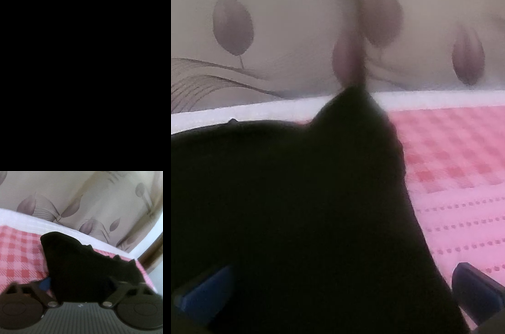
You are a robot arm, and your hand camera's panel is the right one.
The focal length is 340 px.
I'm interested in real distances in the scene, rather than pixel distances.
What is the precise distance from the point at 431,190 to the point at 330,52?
257 mm

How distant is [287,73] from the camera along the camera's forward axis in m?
0.426

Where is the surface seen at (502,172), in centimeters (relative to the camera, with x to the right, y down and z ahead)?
(13.1, 0.3, 24.9)

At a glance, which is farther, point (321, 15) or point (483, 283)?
point (321, 15)

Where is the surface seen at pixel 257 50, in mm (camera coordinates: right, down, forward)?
(-102, -148, 408)

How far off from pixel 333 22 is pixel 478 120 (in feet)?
0.692

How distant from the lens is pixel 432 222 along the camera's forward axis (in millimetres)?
204

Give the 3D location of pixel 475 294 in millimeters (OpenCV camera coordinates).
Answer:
(47, 43, 103)

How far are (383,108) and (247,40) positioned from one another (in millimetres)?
192

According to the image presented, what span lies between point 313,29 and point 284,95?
0.313 feet

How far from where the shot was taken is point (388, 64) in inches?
16.00

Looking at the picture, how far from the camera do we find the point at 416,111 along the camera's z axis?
365mm

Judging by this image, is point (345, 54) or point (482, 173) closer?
point (482, 173)

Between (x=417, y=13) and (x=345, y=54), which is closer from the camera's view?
(x=417, y=13)

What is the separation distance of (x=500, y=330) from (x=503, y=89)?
47.4 cm

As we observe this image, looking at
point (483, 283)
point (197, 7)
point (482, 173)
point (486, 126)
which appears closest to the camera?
point (483, 283)

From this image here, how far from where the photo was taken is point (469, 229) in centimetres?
19.5

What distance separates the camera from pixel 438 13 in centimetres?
38.2

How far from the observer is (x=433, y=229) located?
19.8 cm

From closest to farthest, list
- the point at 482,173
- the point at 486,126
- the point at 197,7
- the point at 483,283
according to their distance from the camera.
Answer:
1. the point at 483,283
2. the point at 482,173
3. the point at 486,126
4. the point at 197,7

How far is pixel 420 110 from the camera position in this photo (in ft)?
1.207

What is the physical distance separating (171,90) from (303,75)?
183 mm

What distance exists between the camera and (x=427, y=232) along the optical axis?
0.196 metres
